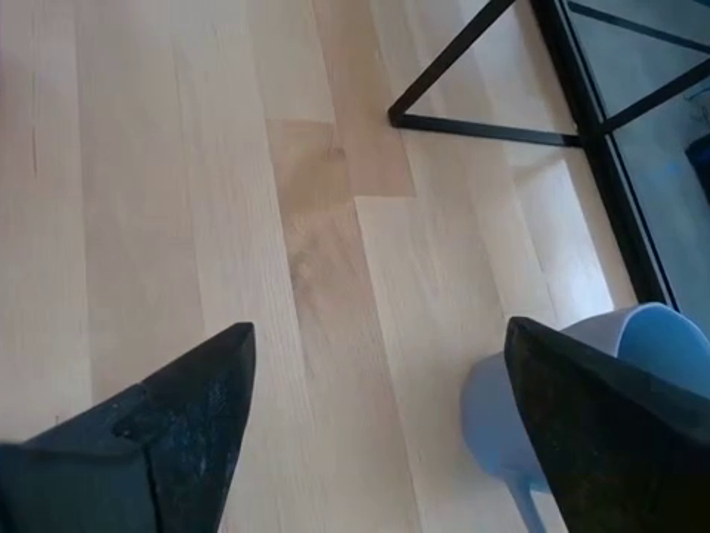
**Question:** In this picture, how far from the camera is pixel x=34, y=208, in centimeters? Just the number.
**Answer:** 19.5

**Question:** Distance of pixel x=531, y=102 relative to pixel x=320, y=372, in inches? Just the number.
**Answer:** 11.8

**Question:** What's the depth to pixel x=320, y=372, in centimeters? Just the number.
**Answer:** 23.5

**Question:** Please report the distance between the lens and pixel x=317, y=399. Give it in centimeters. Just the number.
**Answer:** 23.0

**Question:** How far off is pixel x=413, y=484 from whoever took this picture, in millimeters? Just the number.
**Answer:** 240

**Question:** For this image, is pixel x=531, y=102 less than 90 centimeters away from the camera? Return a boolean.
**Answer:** True

